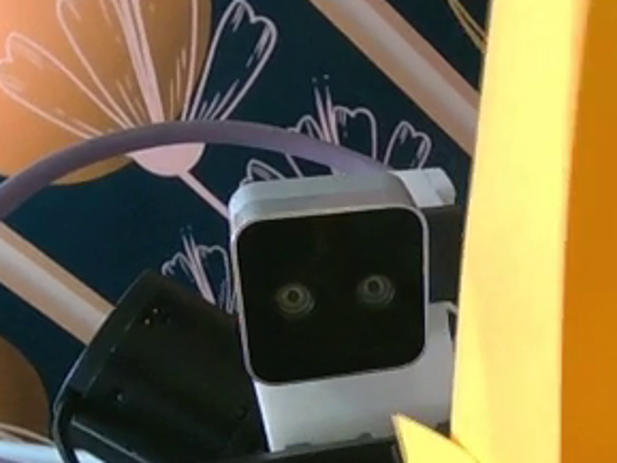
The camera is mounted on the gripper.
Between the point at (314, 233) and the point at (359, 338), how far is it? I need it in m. 0.028
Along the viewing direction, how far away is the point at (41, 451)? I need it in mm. 399
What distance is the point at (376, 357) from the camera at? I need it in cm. 20.1
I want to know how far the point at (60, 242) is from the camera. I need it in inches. 29.2
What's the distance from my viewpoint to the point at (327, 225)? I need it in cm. 18.9
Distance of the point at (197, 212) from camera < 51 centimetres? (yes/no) no
